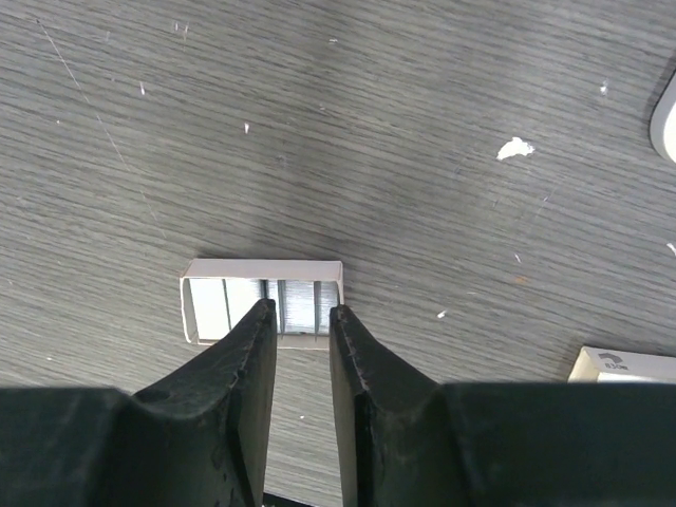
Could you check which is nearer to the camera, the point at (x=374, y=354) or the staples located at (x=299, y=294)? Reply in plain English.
That's the point at (x=374, y=354).

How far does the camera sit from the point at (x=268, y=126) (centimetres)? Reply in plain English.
The point at (x=268, y=126) sits about 14.2 cm away.

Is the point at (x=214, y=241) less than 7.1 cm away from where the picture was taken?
No

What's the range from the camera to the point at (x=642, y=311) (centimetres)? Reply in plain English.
Looks like 16.4 cm.

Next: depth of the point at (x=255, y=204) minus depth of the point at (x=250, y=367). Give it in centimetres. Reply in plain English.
6.4 cm.

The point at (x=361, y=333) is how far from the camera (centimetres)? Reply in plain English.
Looks like 11.3 cm.

